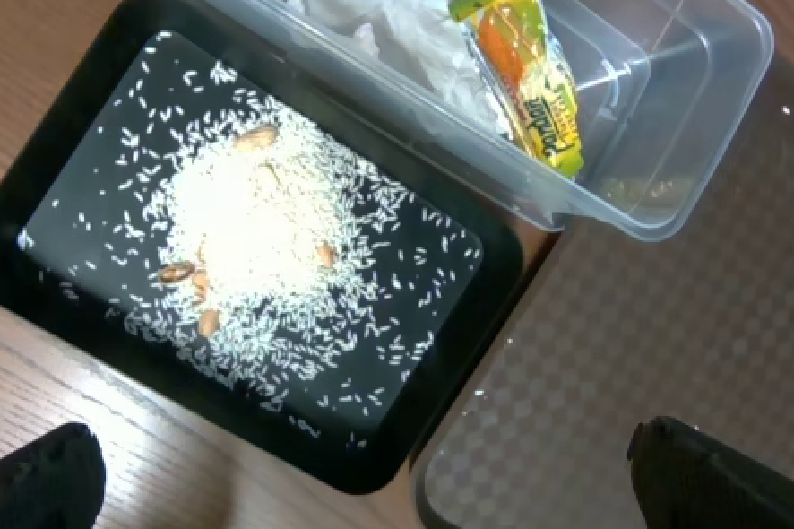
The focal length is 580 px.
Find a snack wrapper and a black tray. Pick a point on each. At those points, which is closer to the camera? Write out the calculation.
Snack wrapper: pixel (495, 11), depth ≈ 32.8 cm
Black tray: pixel (361, 449), depth ≈ 37.8 cm
Comparison: 32.8 < 37.8
Closer: snack wrapper
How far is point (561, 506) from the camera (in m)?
0.410
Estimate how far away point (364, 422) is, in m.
0.378
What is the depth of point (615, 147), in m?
0.382
